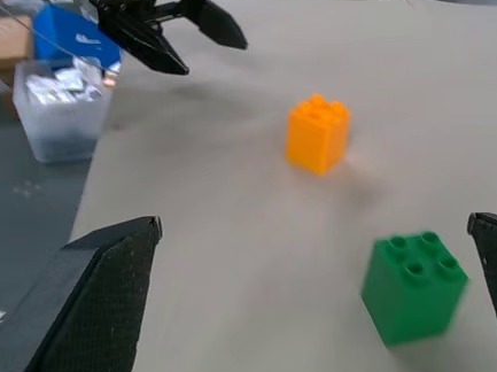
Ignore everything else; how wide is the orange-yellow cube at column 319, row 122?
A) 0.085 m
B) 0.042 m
B
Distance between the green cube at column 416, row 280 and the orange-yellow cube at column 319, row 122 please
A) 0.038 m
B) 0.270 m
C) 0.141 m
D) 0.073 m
C
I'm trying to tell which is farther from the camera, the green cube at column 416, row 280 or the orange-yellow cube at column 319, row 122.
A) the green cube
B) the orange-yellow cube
B
